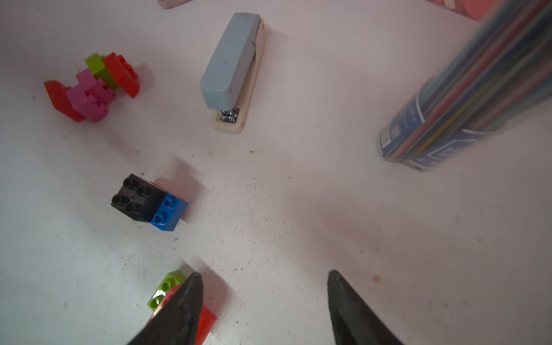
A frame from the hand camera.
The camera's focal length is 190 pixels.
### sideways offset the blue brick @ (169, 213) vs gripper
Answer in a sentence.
The TCP must translate sideways to align with the blue brick @ (169, 213), by 9.7 cm to the left.

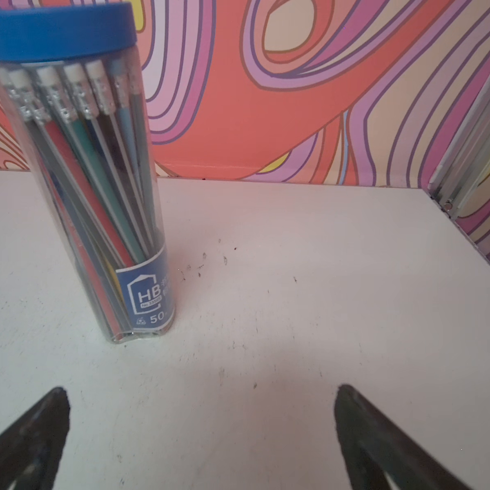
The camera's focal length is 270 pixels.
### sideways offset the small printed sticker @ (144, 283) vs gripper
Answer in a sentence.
The TCP must translate sideways to align with the small printed sticker @ (144, 283), by 4.4 cm to the left.

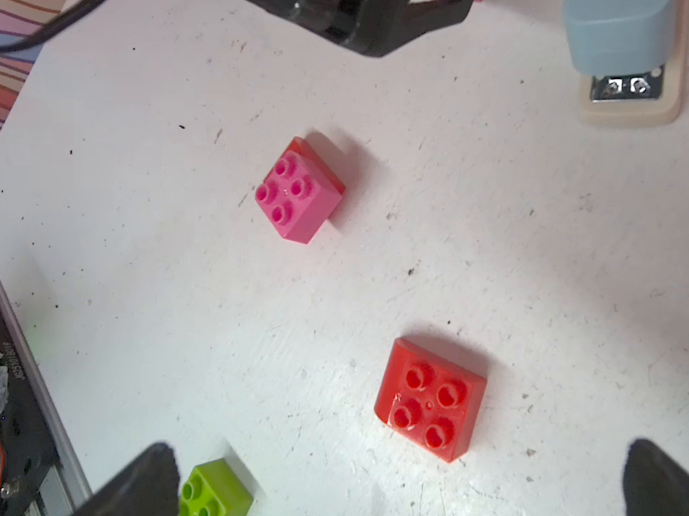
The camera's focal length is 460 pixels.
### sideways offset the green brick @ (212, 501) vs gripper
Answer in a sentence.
The TCP must translate sideways to align with the green brick @ (212, 501), by 10.2 cm to the left.

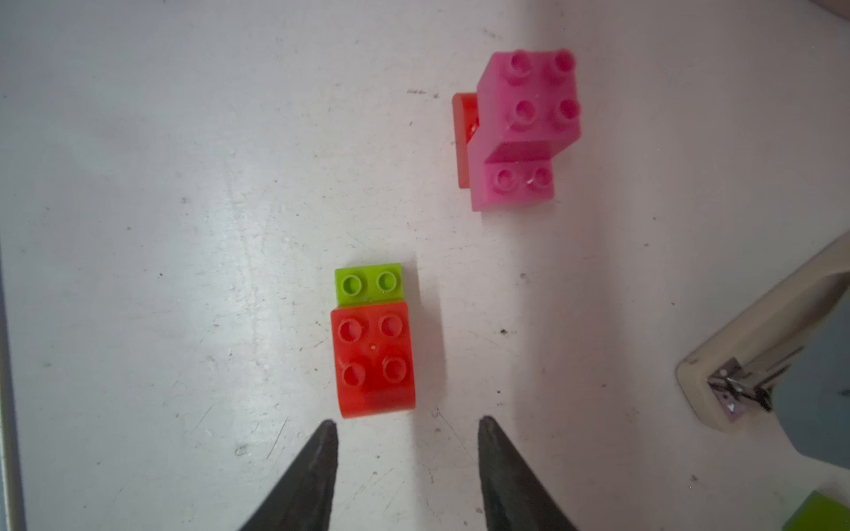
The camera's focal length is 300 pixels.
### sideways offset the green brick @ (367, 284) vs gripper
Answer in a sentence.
The TCP must translate sideways to align with the green brick @ (367, 284), by 2.2 cm to the left.

